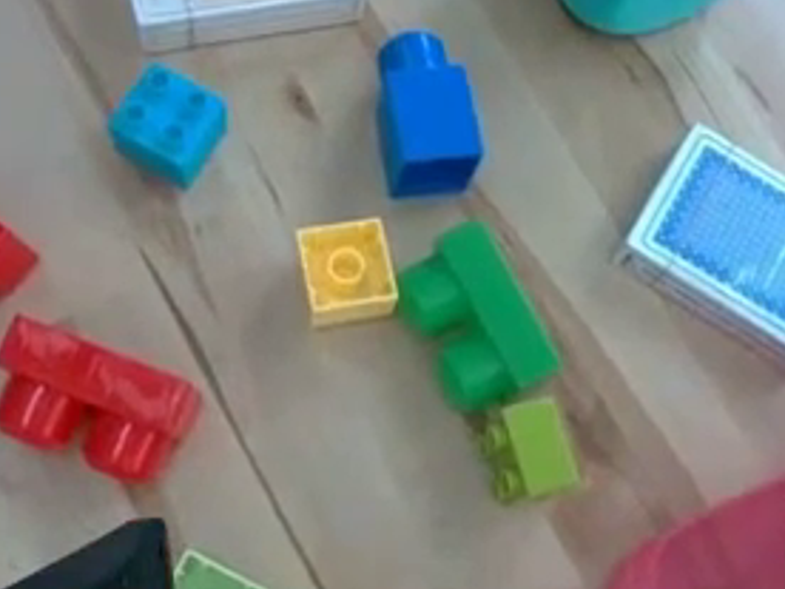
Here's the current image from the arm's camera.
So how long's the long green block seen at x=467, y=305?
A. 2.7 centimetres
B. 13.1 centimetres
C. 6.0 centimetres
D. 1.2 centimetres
C. 6.0 centimetres
